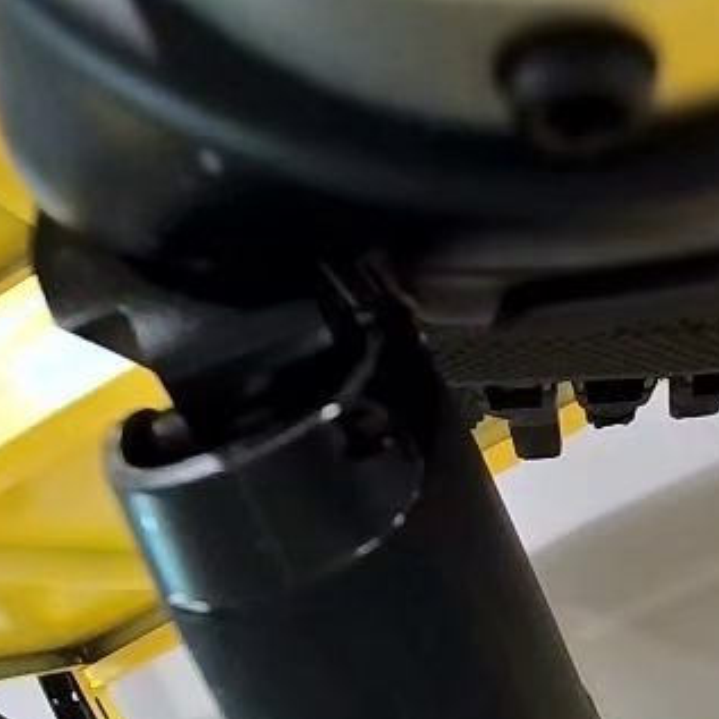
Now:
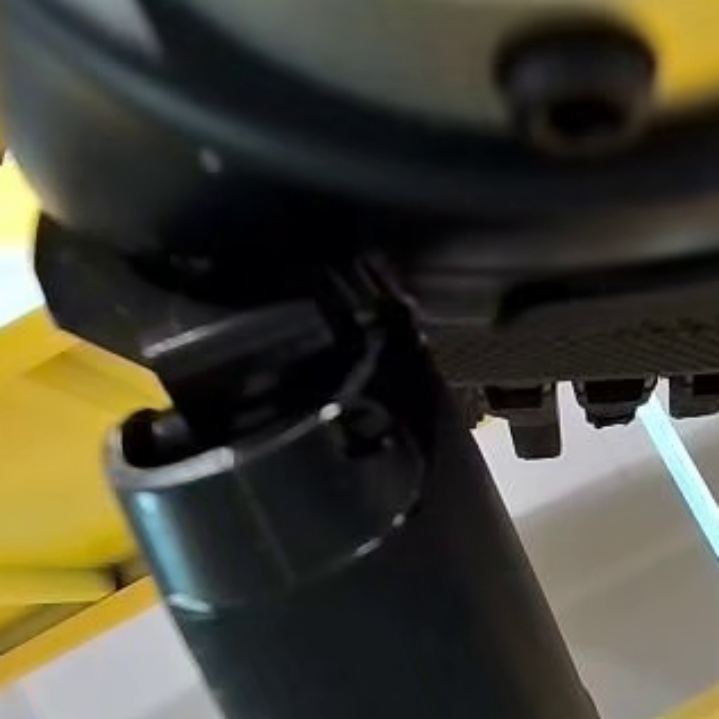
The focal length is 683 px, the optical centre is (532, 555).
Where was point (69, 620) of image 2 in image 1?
hidden
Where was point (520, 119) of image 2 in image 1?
on the gripper
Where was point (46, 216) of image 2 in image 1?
on the gripper
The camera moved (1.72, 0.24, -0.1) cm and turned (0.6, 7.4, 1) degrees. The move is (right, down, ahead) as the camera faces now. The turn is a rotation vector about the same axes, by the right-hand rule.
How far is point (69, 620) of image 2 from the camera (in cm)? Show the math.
Same point in image 1: hidden, so can't triangulate
Estimated depth ≈ 64.6 cm
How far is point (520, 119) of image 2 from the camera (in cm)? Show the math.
Same point in image 1: it moves with the camera, so can't triangulate
Estimated depth ≈ 6.8 cm
